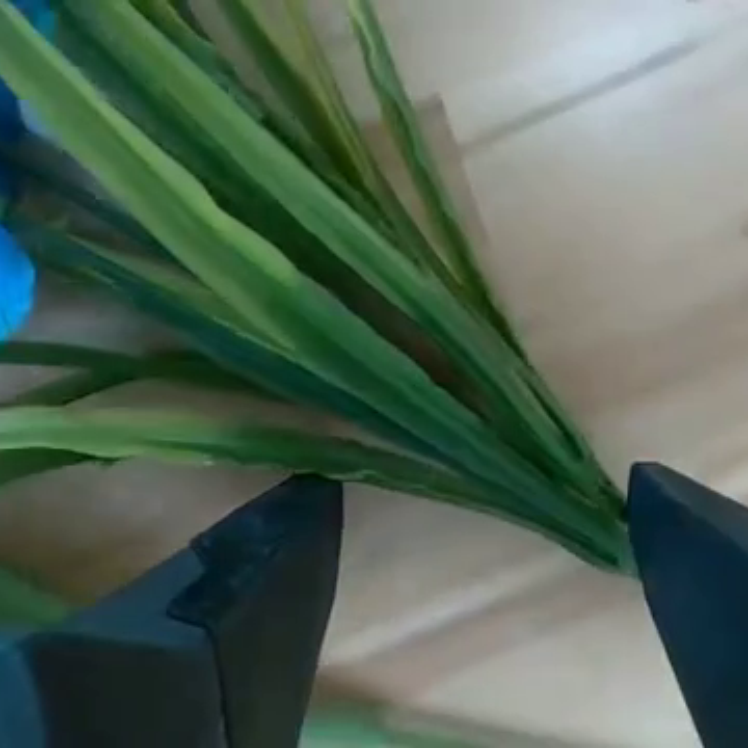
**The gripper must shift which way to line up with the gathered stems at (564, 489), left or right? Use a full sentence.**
To center on the gathered stems at (564, 489), the arm must translate right.

